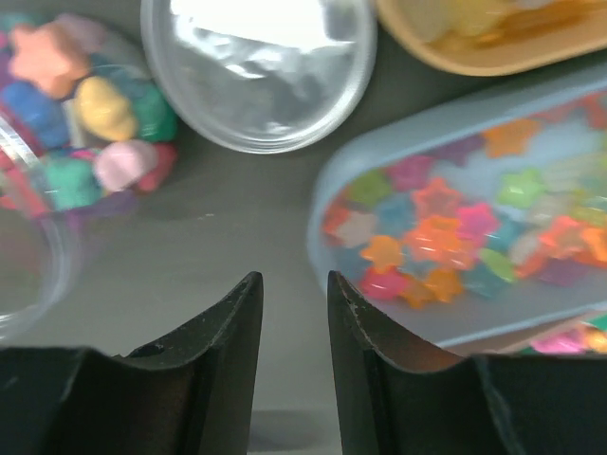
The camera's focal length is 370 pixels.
<question>Say the depth of the spot at x=229, y=408. Tell me briefly.</question>
<answer>That's 7.9 centimeters.</answer>
<question>How far is the spot at x=164, y=288 from me, looking through this camera? Tell me briefly.</question>
<answer>About 22.6 centimeters from the camera.</answer>
<question>Report the depth value at the spot at x=588, y=210. Tell me briefly.</question>
<answer>The spot at x=588, y=210 sits about 16.9 centimeters away.</answer>
<question>Is the spot at x=552, y=47 at a shallower depth than the spot at x=494, y=224?</question>
<answer>yep</answer>
<question>Work out whether the spot at x=265, y=139 or the spot at x=366, y=385 is the more distant one. Tell me briefly.</question>
<answer>The spot at x=265, y=139 is the farther one.</answer>
<question>What distance separates the spot at x=164, y=288 from the spot at x=229, y=408? Tell me briefly.</question>
<answer>Just about 16.2 centimeters.</answer>
<question>Distance, the spot at x=366, y=385 to the spot at x=552, y=47? Tell me briefly.</question>
<answer>Looks like 12.2 centimeters.</answer>
